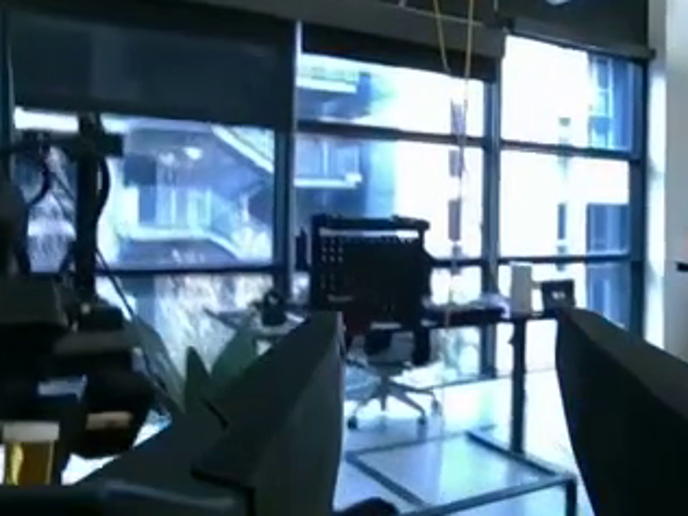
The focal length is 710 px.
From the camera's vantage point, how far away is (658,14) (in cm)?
471.1

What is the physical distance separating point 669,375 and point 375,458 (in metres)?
3.50

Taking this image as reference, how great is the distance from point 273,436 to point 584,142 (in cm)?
510.2

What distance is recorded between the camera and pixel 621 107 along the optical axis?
491.3cm

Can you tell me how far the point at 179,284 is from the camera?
373.3cm

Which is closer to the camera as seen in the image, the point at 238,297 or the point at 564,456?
the point at 564,456

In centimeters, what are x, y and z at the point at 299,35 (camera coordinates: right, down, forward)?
(-23.8, -121.0, 380.3)

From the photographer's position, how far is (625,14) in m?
4.69

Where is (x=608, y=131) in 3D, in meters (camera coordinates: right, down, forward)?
(1.896, -0.904, 4.886)

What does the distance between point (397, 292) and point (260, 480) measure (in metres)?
2.70

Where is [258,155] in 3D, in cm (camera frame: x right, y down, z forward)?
(-45.7, -55.7, 383.7)

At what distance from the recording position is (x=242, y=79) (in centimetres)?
371.2

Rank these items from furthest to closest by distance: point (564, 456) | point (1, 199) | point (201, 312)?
point (201, 312)
point (564, 456)
point (1, 199)

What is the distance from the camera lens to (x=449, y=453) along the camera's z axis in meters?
3.53

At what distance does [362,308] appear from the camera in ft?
8.82

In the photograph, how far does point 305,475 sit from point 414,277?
2721 millimetres

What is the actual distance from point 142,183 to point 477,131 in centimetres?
208.0

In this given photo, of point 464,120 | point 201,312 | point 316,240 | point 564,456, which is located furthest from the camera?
point 464,120

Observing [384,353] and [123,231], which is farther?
[384,353]

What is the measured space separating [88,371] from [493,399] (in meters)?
4.05

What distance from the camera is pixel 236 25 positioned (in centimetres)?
365.0

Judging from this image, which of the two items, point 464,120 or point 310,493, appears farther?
point 464,120

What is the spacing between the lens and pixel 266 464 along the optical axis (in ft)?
0.21
